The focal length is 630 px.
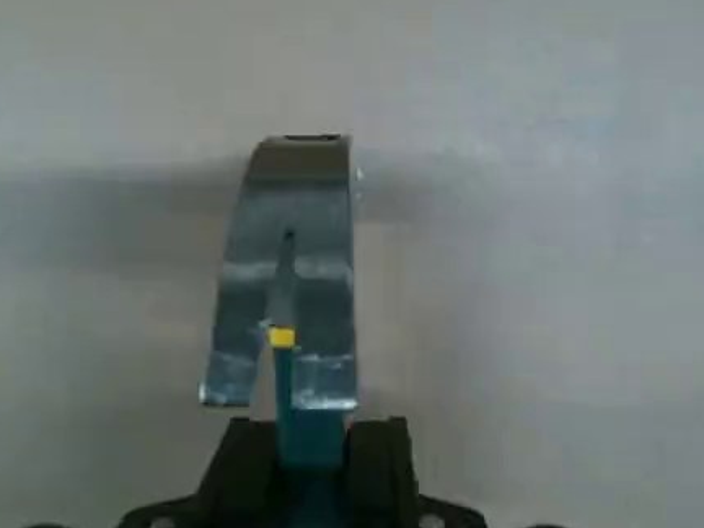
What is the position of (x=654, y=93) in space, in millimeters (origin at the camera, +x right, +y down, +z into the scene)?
(92, -52, 188)

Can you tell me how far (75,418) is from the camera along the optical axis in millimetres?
201

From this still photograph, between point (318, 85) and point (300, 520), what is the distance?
4.83 inches

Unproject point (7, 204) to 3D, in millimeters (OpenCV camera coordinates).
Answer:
(-106, -18, 194)

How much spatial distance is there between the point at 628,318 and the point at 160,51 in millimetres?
165

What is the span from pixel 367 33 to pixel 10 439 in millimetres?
169

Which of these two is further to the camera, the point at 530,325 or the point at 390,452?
the point at 530,325

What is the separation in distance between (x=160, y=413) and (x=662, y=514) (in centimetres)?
16.3

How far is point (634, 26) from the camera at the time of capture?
0.186 metres

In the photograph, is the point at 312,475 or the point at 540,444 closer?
the point at 312,475

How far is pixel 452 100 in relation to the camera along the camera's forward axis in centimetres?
18.9

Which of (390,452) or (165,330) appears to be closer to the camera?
(390,452)

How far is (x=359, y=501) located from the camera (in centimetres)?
11.0

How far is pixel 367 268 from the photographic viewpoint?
0.194 metres

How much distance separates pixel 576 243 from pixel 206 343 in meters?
0.119

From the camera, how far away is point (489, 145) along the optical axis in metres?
0.190

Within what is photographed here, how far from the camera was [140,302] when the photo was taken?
0.197 metres

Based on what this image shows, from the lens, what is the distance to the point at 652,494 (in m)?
0.200

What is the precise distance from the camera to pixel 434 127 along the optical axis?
190 mm

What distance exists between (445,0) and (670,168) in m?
0.085

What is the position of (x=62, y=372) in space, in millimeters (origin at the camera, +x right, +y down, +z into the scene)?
(-91, 34, 199)
